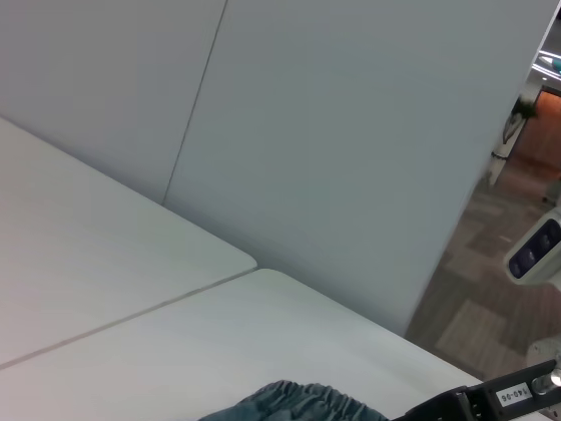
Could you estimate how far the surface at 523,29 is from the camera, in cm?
68.1 centimeters.

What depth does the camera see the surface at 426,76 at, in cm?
72.6 centimeters.

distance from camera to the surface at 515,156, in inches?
250.6 inches.

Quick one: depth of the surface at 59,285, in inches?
22.4 inches.

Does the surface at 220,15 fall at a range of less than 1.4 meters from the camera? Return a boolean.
True

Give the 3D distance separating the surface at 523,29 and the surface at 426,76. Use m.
0.111 meters.

